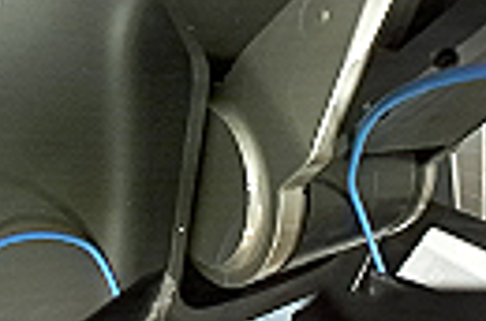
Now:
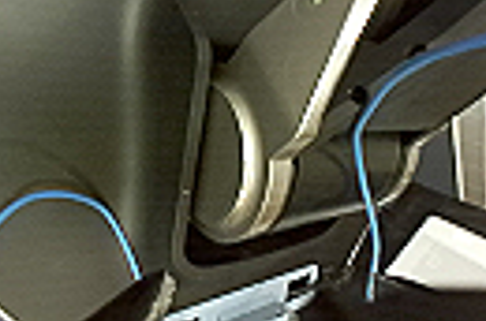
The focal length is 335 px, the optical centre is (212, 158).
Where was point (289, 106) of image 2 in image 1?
[298, 128]
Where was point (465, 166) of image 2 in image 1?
[461, 173]
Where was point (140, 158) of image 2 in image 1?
[130, 188]
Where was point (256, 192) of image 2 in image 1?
[263, 229]
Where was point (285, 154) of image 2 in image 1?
[295, 183]
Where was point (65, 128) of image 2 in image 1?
[44, 157]
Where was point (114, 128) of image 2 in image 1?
[100, 155]
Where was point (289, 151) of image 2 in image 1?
[300, 178]
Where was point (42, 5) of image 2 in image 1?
[16, 19]
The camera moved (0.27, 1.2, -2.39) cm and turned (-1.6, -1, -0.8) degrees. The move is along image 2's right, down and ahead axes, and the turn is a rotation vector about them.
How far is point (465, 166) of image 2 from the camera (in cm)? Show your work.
Same point in image 1: (461, 173)
Lens distortion: small
Corrected for the turn = (461, 173) rotated by (1.6, 1, 0.8) degrees = (470, 167)
Shift in x = 470 - 465 = 5 px, too small to triangulate
Depth ≈ 136.0 cm
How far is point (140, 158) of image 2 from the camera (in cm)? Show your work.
Same point in image 1: (130, 188)
Lens distortion: small
Corrected for the turn = (130, 188) rotated by (1.6, 1, 0.8) degrees = (136, 177)
Shift in y = 177 - 158 = 19 px
Pixels from centre = 177 - 158 = 19 px
Depth = (focal length × move down - pixels from centre × move ahead) / shift = (335 × 1.2 - 19 × (-2.39)) / 19 = (402 - (-45.41)) / 19 = 447.41 / 19 = 23.5 cm
